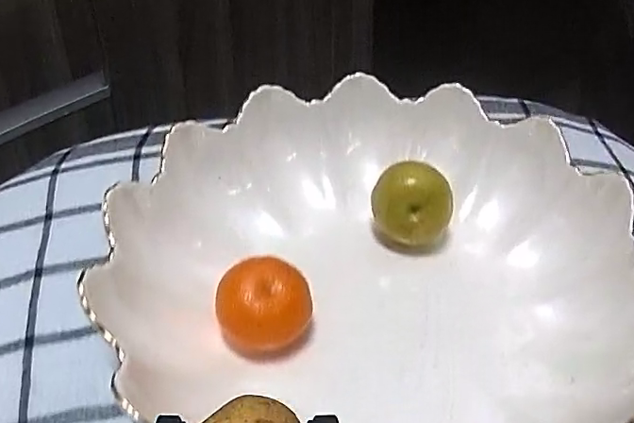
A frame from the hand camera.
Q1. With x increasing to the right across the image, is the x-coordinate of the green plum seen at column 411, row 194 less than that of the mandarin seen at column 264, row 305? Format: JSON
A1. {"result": "no"}

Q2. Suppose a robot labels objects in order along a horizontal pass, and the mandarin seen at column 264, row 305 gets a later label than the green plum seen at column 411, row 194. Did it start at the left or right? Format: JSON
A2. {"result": "right"}

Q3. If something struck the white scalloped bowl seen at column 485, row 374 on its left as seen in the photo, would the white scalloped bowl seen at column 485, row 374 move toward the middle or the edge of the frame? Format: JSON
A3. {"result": "the edge"}

